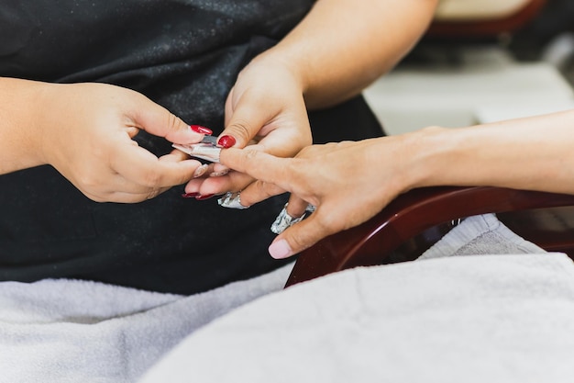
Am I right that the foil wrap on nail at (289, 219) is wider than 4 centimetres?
no
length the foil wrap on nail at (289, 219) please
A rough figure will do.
I make the foil wrap on nail at (289, 219) about 4 centimetres.
